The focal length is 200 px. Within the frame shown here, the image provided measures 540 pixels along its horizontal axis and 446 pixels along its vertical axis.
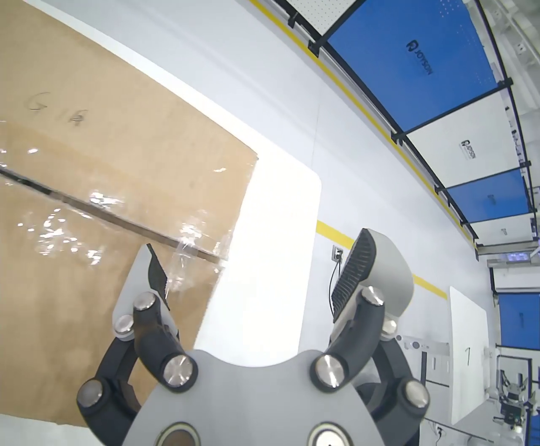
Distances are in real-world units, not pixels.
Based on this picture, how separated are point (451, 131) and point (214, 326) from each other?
10.658ft

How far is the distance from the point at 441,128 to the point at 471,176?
3.492 feet

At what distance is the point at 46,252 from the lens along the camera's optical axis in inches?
4.35

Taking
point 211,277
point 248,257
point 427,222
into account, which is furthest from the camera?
point 427,222

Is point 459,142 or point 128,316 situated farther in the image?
point 459,142

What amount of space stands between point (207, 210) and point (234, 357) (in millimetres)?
268

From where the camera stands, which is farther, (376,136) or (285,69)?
(376,136)

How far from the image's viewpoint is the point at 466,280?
323.9 cm

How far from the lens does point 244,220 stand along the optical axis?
37.5 cm

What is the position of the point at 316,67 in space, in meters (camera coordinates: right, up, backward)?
(0.480, 1.486, -1.799)

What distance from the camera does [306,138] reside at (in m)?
1.539

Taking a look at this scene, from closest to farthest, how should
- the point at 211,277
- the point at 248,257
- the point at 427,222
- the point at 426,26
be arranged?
the point at 211,277
the point at 248,257
the point at 426,26
the point at 427,222

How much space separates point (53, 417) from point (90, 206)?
11.9 cm

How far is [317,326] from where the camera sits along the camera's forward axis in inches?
48.99

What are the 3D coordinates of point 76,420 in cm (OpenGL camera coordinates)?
(-10.5, -10.6, -10.4)

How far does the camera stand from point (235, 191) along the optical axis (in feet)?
0.610

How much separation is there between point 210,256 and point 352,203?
1.763m

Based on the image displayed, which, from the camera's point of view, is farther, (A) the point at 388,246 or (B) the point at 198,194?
(B) the point at 198,194

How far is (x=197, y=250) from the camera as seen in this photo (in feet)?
0.516

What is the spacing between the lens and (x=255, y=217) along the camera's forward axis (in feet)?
1.275

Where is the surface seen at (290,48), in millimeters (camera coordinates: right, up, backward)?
(216, 1524, -1627)

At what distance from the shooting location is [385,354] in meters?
0.073

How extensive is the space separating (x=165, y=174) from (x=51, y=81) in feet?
0.320
